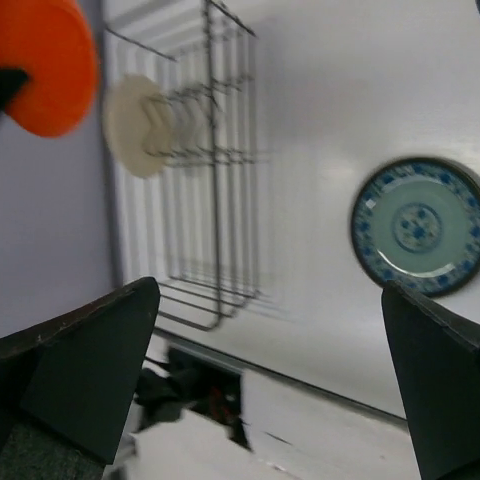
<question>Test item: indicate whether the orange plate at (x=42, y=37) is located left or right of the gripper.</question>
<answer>Confirmed: left.</answer>
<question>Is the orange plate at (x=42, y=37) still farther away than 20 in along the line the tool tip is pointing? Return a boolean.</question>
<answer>false</answer>
